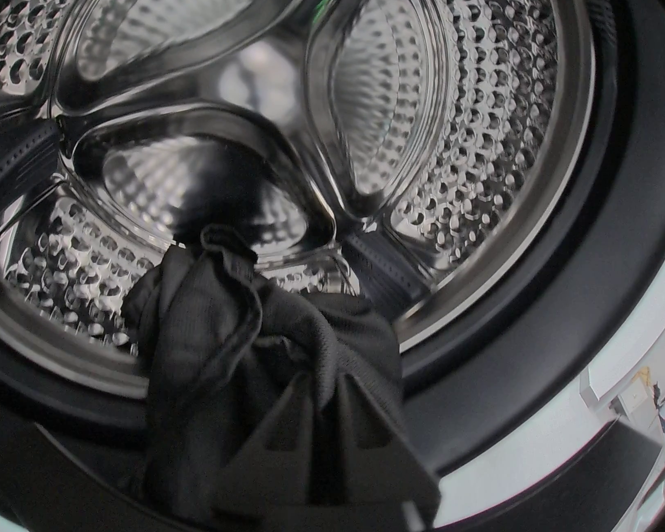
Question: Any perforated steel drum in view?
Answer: yes

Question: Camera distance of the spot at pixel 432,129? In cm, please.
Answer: 25.9 centimeters

